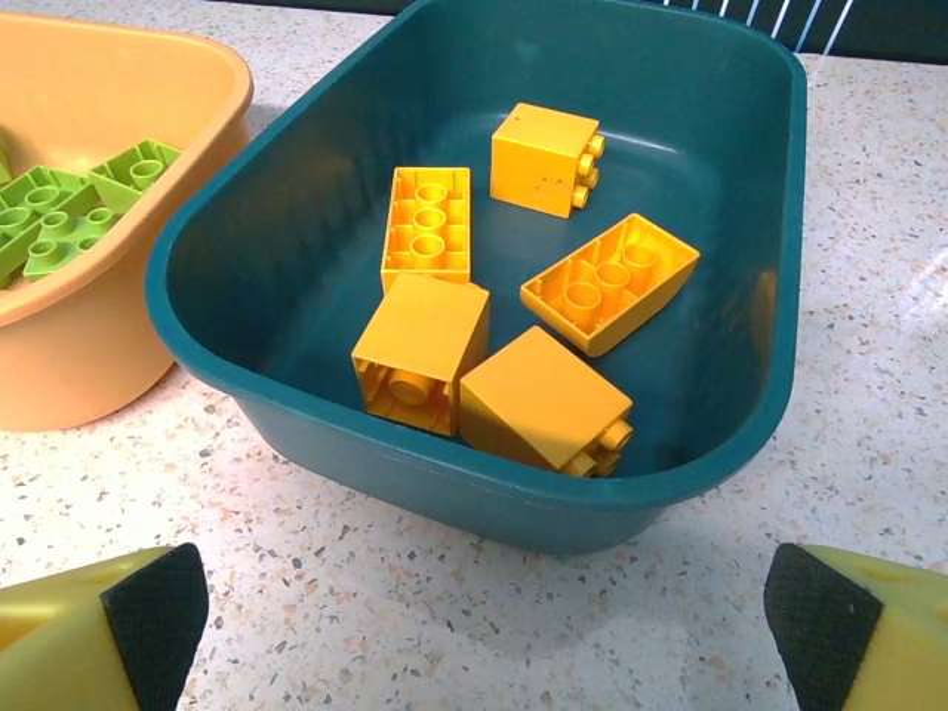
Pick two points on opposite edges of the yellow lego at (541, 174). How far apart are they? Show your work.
Real span: about 4.2 cm
Endpoints: (533, 208), (556, 112)
Span in the image = sqrt((556 - 533)^2 + (208 - 112)^2) = 99 px
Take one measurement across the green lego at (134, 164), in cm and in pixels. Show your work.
Real span: about 3.4 cm
Endpoints: (102, 197), (156, 143)
Span in the image = sqrt((156 - 102)^2 + (197 - 143)^2) = 76 px
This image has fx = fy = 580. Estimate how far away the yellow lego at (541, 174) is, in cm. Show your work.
Distance = focal length * real span / span in the image = 580 * 4.2 / 99 = 24.6 cm
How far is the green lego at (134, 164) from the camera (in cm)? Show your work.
Distance = focal length * real span / span in the image = 580 * 3.4 / 76 = 25.9 cm
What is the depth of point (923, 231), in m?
0.267
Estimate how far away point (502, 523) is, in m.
0.146
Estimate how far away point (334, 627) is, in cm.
15.6
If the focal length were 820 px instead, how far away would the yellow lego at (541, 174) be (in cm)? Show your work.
Distance = focal length * real span / span in the image = 820 * 4.2 / 99 = 34.8 cm
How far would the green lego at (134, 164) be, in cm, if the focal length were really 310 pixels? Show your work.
Distance = focal length * real span / span in the image = 310 * 3.4 / 76 = 13.9 cm
